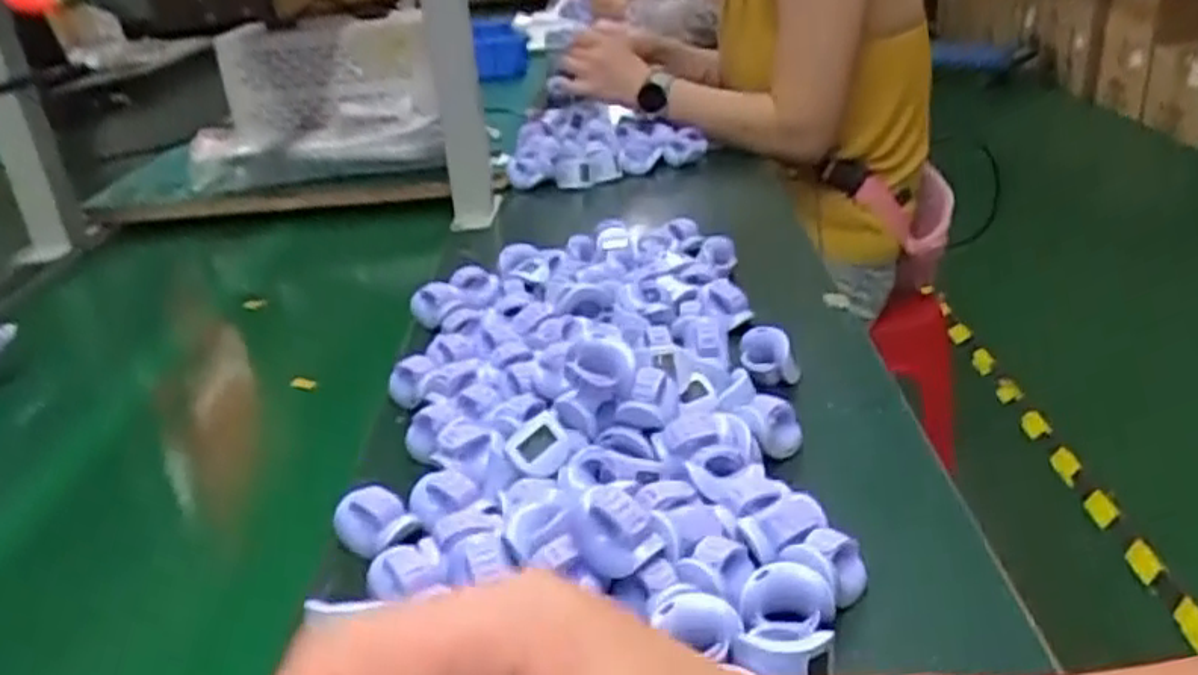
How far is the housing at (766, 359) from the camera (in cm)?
58.7
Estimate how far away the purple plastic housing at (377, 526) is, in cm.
46.5
